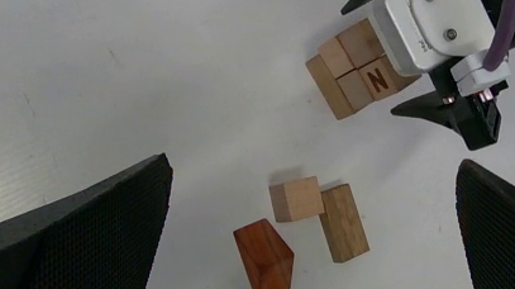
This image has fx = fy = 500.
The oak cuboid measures 0.033 m across.
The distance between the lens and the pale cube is 0.378 m.
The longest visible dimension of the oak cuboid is 0.061 m.
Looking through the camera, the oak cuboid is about 0.410 m away.
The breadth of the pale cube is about 0.040 m.
